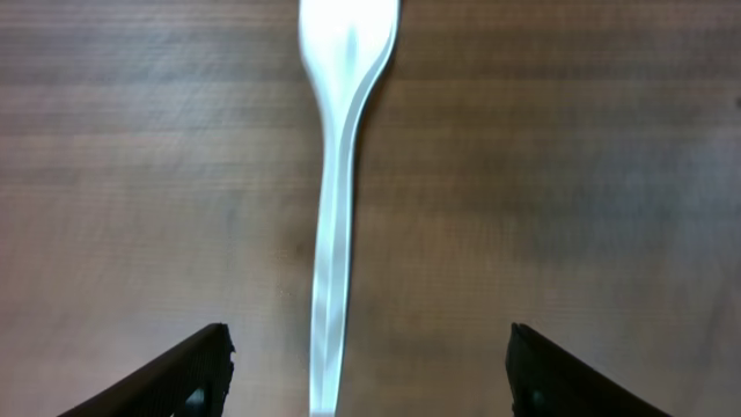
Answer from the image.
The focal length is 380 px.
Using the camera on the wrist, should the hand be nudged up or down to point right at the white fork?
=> Up.
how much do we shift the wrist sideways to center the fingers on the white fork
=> Left: 0.6 cm.
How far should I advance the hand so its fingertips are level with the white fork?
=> 4.5 cm.
